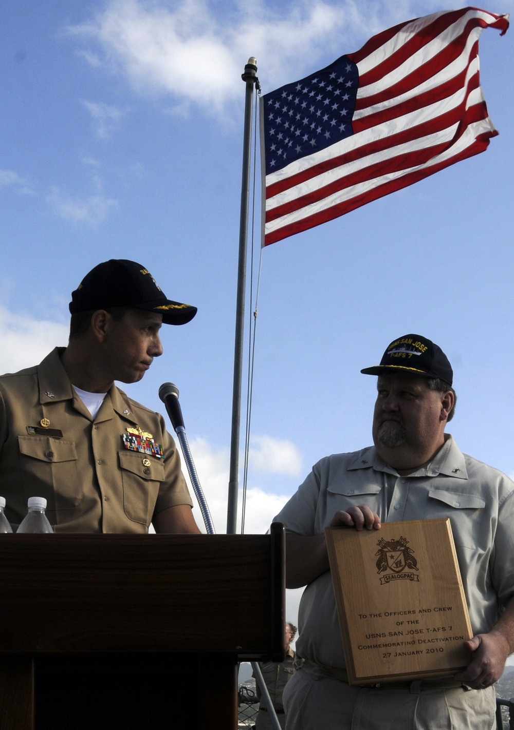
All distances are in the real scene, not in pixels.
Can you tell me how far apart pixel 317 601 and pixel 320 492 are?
487 millimetres

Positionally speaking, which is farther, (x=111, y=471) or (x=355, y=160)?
(x=355, y=160)

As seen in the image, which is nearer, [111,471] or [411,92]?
[111,471]

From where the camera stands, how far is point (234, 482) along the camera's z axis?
496 centimetres

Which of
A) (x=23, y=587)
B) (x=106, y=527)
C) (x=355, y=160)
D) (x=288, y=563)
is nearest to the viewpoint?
(x=23, y=587)

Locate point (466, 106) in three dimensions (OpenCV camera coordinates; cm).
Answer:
(160, -198, 603)

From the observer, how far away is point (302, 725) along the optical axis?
2930mm

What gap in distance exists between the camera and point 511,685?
688 centimetres

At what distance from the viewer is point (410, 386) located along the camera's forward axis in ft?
11.0

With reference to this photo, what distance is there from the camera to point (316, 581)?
313 centimetres

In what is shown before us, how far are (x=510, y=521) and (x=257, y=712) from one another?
6089 millimetres

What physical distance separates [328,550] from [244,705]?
8759mm

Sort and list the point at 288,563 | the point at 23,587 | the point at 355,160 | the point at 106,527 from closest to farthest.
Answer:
the point at 23,587 < the point at 106,527 < the point at 288,563 < the point at 355,160

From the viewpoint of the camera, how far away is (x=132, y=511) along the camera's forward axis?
8.73 feet

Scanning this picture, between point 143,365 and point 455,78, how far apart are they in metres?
4.27

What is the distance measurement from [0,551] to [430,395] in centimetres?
229

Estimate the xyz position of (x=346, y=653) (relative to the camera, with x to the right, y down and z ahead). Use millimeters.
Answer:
(291, 942, 2576)

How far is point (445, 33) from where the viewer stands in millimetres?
6020

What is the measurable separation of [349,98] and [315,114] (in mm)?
290

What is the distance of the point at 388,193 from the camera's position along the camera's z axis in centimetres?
583

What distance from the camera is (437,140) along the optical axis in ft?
19.3

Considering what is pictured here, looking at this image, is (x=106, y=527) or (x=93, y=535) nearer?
(x=93, y=535)

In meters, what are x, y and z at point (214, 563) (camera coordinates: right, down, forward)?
(-0.08, 0.37, 1.46)
